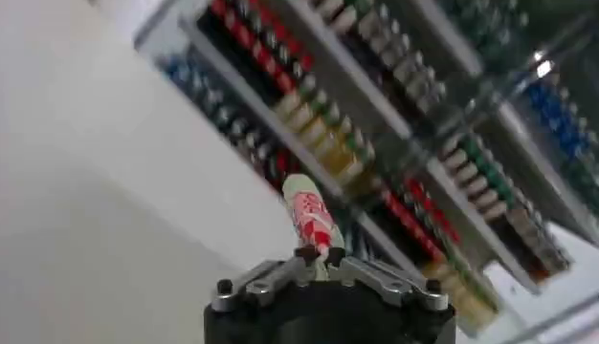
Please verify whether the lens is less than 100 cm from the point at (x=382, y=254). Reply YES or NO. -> NO
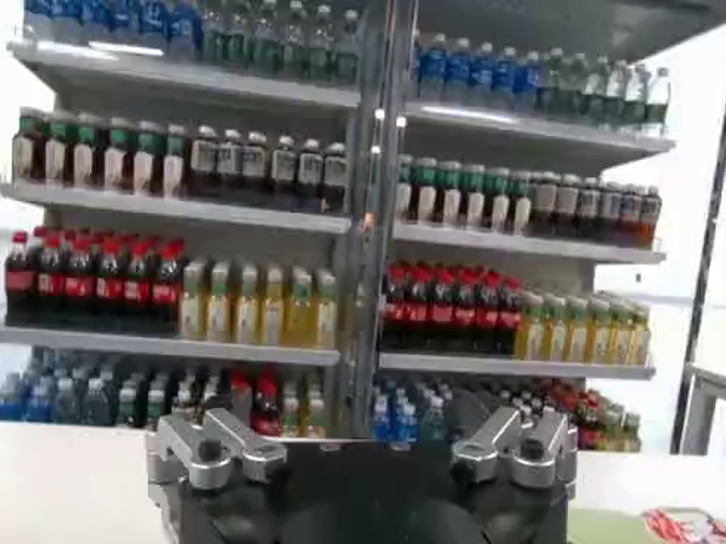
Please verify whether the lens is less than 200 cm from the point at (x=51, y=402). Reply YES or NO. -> YES
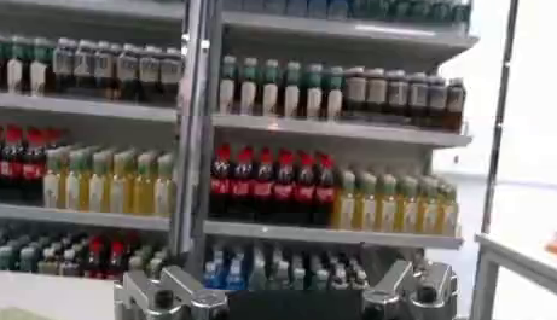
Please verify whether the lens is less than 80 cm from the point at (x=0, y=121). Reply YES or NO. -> NO
